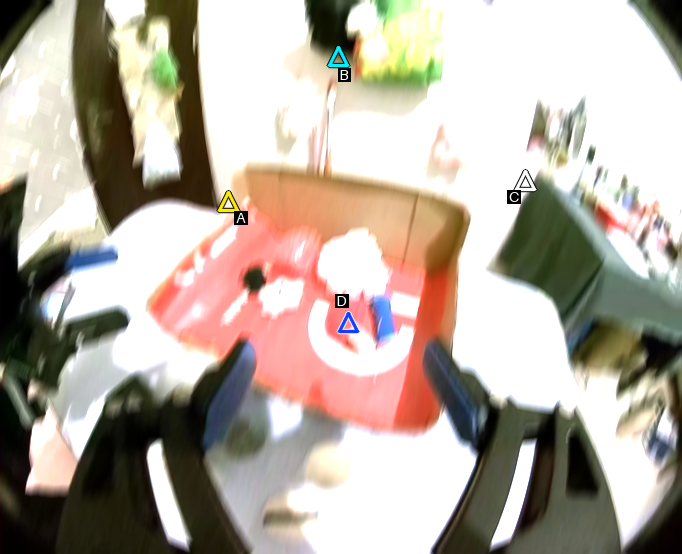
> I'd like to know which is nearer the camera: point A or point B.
Point B sits closer.
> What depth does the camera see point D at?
Depth: 30.1 centimeters.
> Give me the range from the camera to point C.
95.0 centimeters from the camera.
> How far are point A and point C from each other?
Somewhere around 178.7 centimeters.
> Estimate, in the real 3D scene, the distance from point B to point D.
It comes to 116.7 centimeters.
